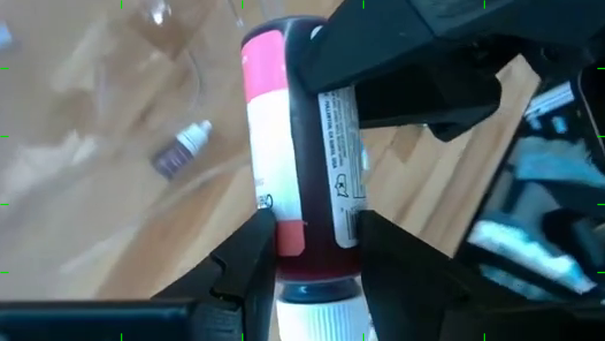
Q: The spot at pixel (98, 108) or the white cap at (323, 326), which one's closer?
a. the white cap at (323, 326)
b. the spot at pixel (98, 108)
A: a
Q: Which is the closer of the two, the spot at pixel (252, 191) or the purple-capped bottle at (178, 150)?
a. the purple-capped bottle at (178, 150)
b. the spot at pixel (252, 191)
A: a
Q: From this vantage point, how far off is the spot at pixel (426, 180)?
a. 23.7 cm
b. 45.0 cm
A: b
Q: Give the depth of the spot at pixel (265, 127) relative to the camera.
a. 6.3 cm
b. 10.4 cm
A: b
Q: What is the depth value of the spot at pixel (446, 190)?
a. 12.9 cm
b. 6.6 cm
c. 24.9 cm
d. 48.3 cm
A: d
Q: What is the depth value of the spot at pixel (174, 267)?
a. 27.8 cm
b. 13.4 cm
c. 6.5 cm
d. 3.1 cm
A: a
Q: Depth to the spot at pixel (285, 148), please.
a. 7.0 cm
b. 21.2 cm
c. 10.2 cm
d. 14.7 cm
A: c
